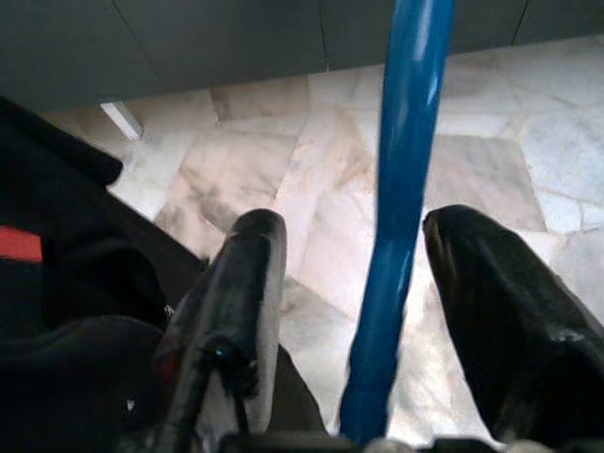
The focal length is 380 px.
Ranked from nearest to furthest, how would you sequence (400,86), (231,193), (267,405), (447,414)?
(267,405) < (400,86) < (447,414) < (231,193)

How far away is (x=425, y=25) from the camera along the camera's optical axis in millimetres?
86

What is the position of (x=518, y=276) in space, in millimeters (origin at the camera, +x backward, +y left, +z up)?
(-64, -36, -9)

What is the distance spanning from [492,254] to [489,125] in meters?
1.024

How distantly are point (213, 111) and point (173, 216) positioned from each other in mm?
362

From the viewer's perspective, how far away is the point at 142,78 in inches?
34.13

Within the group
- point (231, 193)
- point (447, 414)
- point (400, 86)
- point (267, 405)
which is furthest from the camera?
point (231, 193)

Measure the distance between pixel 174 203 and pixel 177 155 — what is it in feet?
0.539

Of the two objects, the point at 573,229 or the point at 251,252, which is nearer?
the point at 251,252

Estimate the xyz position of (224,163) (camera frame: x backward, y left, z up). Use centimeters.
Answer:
(-105.3, 22.2, 16.2)

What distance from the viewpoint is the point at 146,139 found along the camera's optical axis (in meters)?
1.153

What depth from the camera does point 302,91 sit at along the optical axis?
3.712 feet

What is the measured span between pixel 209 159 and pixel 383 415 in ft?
3.424

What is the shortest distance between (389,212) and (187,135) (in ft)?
3.693

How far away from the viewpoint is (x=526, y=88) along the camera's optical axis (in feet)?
3.262

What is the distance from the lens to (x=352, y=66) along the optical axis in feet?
2.726

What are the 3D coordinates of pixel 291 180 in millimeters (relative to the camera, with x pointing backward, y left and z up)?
(-987, 35, 108)

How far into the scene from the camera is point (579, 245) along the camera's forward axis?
78.9 centimetres

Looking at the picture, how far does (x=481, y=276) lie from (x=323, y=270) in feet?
2.615

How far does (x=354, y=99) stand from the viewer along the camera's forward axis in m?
1.081

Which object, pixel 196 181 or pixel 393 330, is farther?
pixel 196 181

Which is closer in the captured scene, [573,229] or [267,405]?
[267,405]

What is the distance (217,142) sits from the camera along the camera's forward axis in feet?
3.590
